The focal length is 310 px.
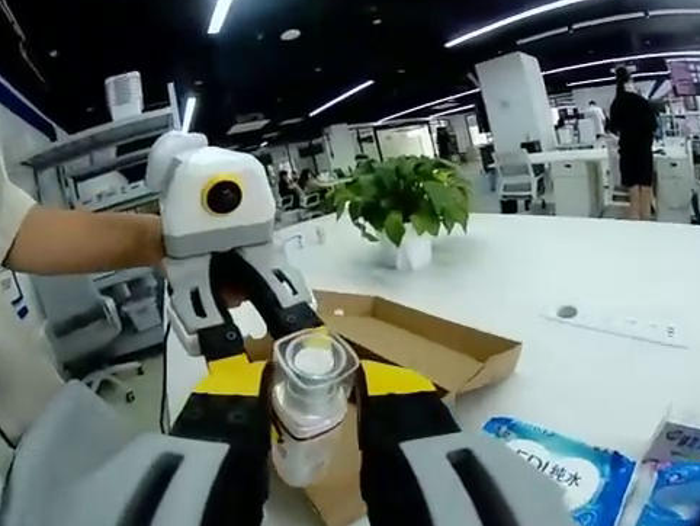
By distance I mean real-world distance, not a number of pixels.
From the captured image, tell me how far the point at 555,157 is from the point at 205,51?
151.18 inches

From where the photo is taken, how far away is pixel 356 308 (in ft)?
1.786

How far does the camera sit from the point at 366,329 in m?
0.462

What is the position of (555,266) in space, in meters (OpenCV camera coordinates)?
(0.469, 0.022, 0.583)

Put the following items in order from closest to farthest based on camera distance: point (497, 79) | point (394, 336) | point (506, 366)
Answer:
point (506, 366) → point (394, 336) → point (497, 79)

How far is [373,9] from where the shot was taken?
239.2 cm

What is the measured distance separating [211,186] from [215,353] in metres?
0.093

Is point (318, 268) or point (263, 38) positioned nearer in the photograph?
point (318, 268)

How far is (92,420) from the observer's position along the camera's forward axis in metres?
0.212

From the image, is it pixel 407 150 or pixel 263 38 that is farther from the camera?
pixel 407 150

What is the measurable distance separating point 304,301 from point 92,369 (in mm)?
2449

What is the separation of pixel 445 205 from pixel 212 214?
615 mm

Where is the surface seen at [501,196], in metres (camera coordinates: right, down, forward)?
(1.757, -0.703, 3.147)

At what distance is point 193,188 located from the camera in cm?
15.8

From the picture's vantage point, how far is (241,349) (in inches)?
5.65

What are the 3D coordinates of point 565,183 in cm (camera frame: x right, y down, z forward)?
(214.0, -68.7, 238.0)

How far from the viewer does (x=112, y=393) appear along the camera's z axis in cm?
149.8

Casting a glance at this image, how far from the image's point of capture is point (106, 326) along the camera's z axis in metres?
1.543

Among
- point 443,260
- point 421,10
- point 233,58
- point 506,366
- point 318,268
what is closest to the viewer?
point 506,366

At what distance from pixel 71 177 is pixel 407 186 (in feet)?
12.838

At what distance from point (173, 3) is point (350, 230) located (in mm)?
2344

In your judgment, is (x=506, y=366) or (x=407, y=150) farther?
(x=407, y=150)

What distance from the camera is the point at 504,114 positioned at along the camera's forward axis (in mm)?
4503
